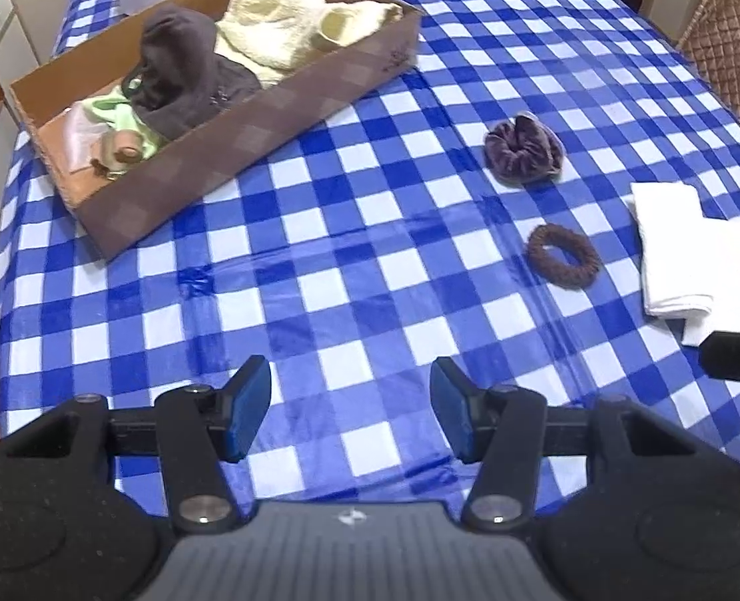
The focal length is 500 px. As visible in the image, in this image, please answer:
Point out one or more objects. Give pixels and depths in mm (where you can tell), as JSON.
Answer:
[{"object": "brown hair tie", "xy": [563, 257]}, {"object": "shallow cardboard box", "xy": [259, 137], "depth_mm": 357}, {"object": "folded white cloth", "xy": [692, 243], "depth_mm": 312}, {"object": "grey cloth", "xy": [186, 70], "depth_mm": 341}, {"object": "cream knit", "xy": [286, 24], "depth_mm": 413}, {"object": "green cloth", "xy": [119, 117], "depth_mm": 372}]

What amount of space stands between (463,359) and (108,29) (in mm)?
435

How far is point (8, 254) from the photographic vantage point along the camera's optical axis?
1.119ft

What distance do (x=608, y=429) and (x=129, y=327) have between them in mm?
304

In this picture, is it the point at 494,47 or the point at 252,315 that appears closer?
the point at 252,315

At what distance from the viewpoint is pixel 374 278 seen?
0.332 meters

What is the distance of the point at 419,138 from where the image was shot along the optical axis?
0.395m

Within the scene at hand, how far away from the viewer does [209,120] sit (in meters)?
0.308

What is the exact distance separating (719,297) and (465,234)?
0.208 metres

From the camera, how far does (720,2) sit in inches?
29.64

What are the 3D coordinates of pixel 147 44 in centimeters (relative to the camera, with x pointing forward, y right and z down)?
(32.9, -17.8, -20.1)

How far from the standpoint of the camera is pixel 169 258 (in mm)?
333

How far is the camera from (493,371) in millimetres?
302

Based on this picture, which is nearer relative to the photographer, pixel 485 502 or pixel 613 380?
pixel 485 502

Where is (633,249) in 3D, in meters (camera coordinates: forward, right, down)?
(0.350, 0.207, -0.035)

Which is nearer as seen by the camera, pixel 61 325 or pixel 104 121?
pixel 61 325

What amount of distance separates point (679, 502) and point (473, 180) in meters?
0.340

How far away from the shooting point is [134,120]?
1.230ft
